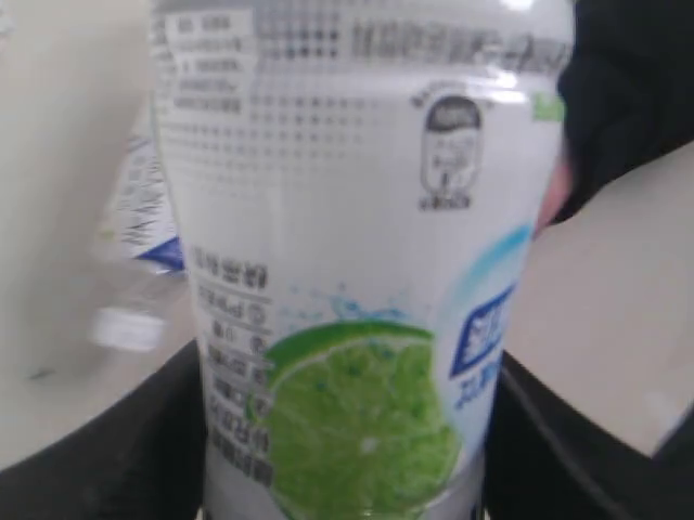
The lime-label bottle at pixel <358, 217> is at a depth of 6.7 cm.
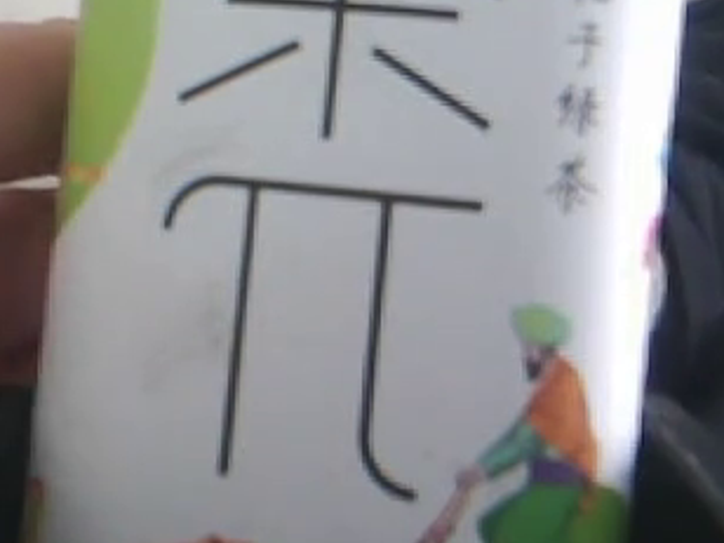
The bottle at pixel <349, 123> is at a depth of 9.5 cm.
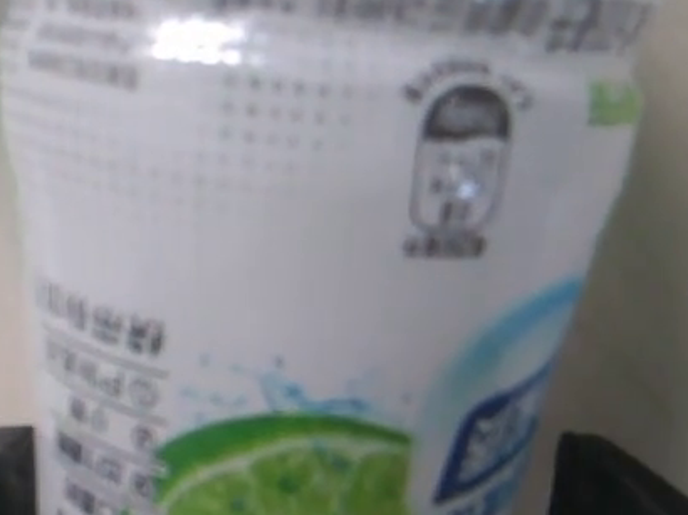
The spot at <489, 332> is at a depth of 7.4 cm.
